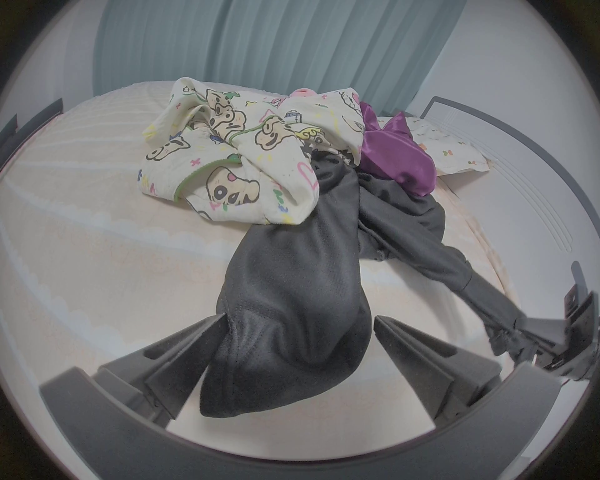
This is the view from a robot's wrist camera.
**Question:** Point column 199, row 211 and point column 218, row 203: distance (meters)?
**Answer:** 0.018m

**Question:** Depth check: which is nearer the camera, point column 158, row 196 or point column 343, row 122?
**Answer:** point column 158, row 196

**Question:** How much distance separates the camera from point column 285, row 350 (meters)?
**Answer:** 0.076m

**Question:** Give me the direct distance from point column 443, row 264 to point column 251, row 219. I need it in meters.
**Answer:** 0.164m

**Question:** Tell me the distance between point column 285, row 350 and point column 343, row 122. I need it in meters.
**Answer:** 0.197m

